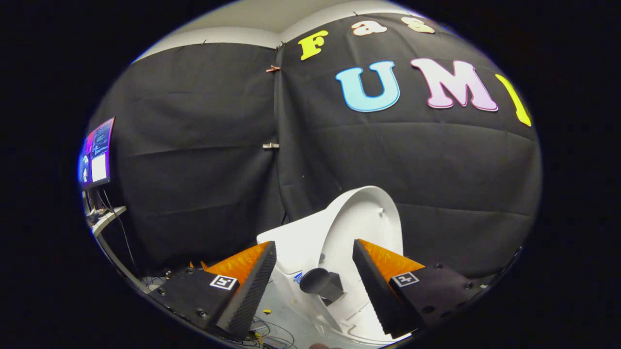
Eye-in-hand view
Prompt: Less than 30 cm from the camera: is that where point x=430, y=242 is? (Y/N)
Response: N

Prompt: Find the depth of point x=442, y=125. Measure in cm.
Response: Point x=442, y=125 sits about 38.1 cm away.

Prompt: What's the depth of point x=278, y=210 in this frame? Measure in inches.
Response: Roughly 35.8 in.

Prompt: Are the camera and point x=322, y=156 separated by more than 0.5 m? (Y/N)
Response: Y

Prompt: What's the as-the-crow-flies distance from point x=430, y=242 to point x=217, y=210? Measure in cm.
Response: Estimated: 96.9 cm.

